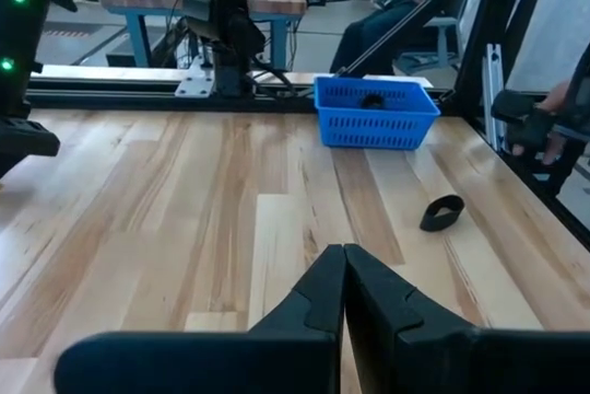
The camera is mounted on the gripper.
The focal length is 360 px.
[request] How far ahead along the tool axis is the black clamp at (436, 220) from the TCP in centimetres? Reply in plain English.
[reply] About 21.2 centimetres.
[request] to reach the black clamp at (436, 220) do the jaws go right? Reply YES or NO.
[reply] YES
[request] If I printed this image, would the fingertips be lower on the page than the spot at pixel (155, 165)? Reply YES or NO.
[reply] YES.
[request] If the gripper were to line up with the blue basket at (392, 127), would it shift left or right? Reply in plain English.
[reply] The answer is right.
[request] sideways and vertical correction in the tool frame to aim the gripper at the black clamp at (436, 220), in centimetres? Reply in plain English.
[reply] It's 10.5 centimetres to the right and 7.7 centimetres down in the gripper's frame.
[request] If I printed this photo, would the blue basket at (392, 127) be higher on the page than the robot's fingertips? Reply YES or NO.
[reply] YES.
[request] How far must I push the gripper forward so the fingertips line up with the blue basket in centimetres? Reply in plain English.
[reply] 34.5 centimetres from the fingertips.
